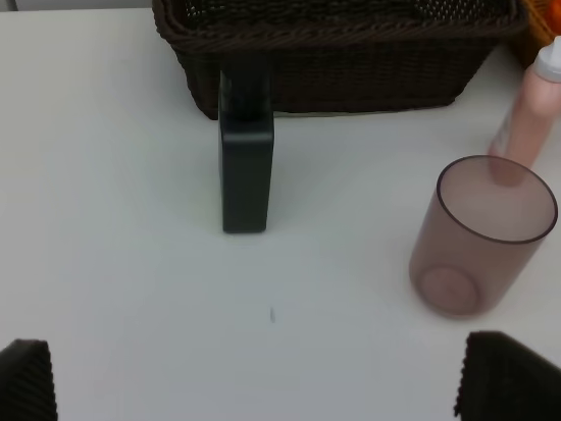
How far from the tips of my gripper is the dark pump bottle near (x=245, y=91)?
Options: 0.558 m | 0.277 m | 2.265 m | 1.125 m
Answer: 0.277 m
The dark basket near (x=360, y=33), relative to the gripper: left side or right side?
Options: right | left
Answer: right
Is the fingertip distance to the pink bottle near (x=523, y=134) shorter than 0.8 m?
Options: No | Yes
Answer: Yes
To aim straight at the dark basket near (x=360, y=33), how far up or down in the gripper's own frame should the gripper travel in meters?
Answer: 0.012 m up.
Tell me the along-axis distance from the gripper's tips to the dark basket near (x=360, y=33).
Options: 0.376 m | 0.630 m
Answer: 0.376 m
